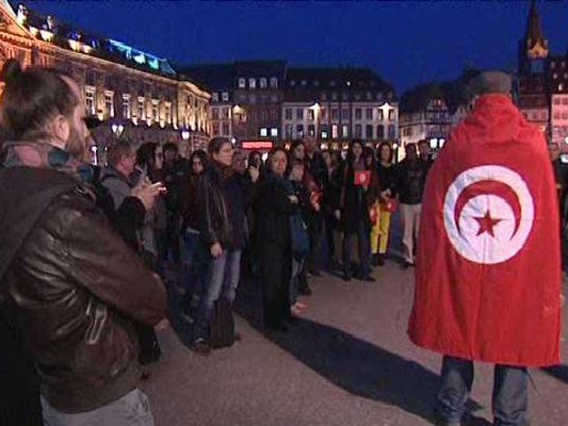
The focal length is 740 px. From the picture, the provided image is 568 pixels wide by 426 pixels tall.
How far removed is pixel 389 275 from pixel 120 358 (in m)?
8.38

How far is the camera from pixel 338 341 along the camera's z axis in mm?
6779

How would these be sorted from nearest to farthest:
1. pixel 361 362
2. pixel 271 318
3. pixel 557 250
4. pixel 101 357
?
1. pixel 101 357
2. pixel 557 250
3. pixel 361 362
4. pixel 271 318

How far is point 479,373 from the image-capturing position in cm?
563

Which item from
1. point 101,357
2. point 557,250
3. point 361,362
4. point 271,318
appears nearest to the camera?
point 101,357

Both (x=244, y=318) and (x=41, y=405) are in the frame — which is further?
(x=244, y=318)

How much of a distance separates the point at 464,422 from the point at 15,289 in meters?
3.33

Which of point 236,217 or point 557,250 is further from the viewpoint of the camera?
point 236,217

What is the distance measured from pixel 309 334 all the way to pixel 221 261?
1.19 meters

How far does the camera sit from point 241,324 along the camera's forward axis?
7683 mm

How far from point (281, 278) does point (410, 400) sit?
2.53m

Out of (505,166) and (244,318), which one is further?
(244,318)

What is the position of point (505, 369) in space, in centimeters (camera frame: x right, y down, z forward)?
(124, 87, 416)

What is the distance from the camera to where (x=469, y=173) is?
163 inches

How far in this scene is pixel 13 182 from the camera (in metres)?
2.07

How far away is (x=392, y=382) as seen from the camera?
17.9 feet

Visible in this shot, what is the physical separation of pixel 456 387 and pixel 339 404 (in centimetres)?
96

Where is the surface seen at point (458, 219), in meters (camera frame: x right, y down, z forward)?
(0.98, 0.04, 4.18)

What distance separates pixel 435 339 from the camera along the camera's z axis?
168 inches

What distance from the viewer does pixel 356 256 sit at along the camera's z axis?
10254 mm

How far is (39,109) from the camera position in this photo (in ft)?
7.25

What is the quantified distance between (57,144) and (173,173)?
9444 mm

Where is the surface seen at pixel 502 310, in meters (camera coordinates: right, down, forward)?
(1.20, 0.54, 4.09)
